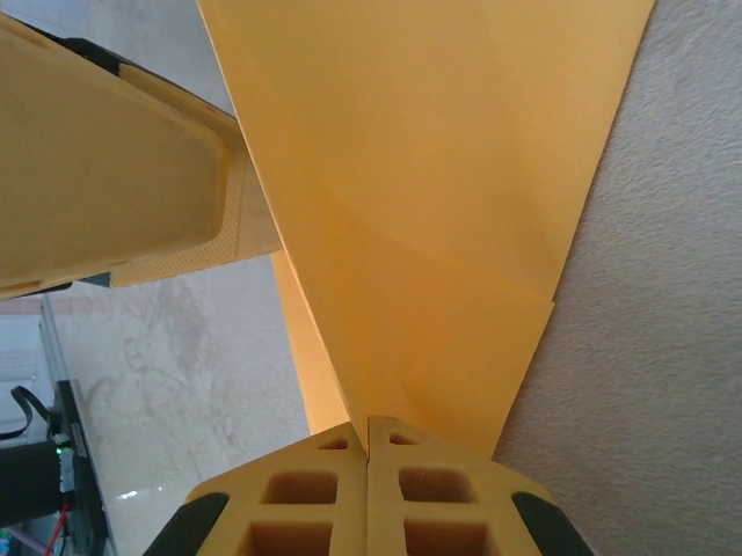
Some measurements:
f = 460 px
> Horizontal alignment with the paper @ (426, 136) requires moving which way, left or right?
For the paper @ (426, 136), it's right.
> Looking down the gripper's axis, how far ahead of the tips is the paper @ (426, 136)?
45 millimetres forward.
